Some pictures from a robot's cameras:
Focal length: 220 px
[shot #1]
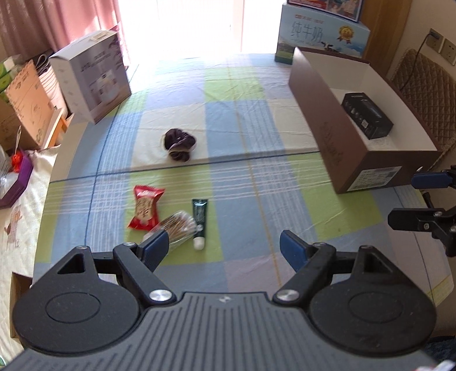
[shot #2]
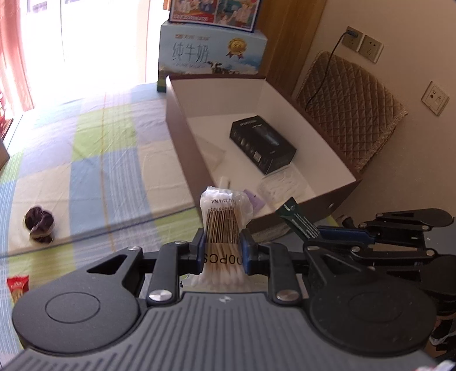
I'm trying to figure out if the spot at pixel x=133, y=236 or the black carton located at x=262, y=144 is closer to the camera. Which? spot at pixel x=133, y=236
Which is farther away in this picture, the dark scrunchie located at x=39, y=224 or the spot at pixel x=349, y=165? spot at pixel x=349, y=165
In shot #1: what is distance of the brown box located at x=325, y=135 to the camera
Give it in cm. 36.6
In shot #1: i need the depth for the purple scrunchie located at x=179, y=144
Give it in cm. 34.2
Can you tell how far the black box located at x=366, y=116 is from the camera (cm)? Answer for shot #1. 40.5
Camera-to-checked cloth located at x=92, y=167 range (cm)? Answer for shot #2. 35.5
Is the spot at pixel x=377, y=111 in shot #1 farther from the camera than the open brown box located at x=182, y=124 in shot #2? yes
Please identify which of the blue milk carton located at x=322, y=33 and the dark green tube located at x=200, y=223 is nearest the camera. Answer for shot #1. dark green tube
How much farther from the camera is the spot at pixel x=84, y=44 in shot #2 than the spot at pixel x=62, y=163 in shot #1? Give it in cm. 64.4
